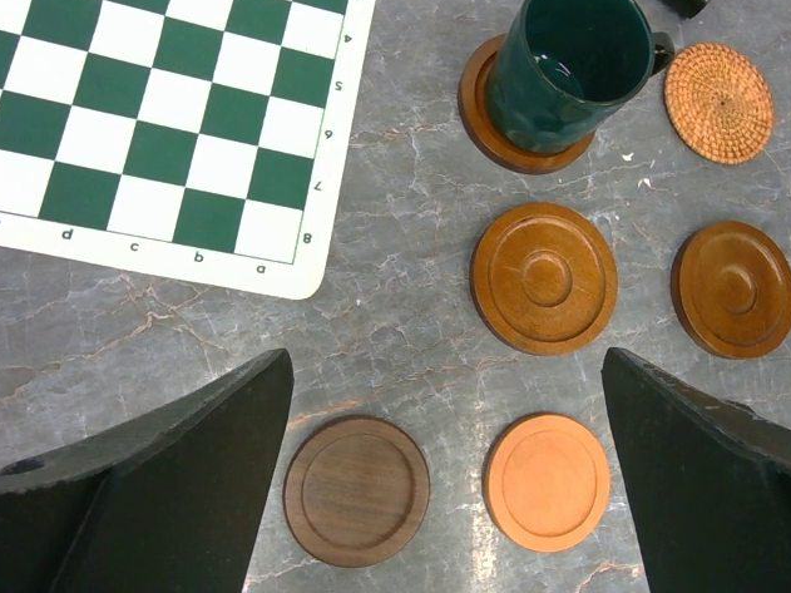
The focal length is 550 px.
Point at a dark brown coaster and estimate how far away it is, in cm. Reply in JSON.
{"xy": [357, 479], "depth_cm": 33.4}
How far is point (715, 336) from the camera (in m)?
0.411
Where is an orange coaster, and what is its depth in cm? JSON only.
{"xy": [545, 483], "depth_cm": 36.4}
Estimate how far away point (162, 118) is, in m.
0.342
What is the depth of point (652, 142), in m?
0.435
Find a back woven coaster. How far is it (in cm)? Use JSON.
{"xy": [720, 100], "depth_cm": 45.3}
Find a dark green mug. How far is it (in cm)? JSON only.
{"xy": [583, 53], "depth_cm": 38.4}
